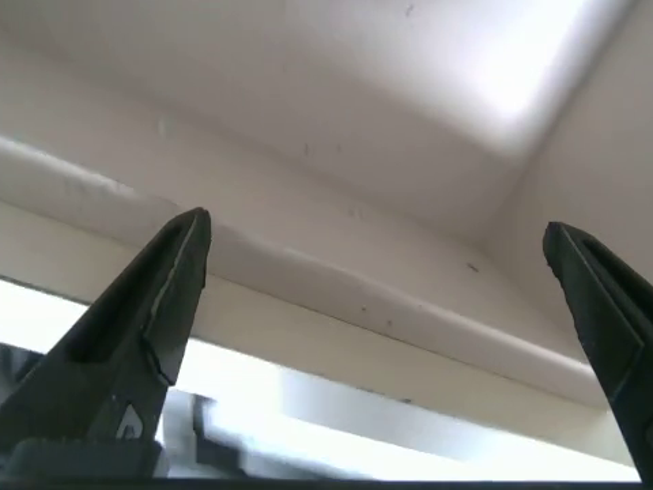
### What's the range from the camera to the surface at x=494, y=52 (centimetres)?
roughly 25.2 cm

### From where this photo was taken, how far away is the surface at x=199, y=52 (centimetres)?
roughly 23.7 cm

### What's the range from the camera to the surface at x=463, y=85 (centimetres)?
roughly 25.8 cm

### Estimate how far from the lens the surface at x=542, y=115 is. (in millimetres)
roughly 268 mm

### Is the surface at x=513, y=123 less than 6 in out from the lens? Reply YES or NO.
NO

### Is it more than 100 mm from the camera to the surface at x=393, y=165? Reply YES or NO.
YES

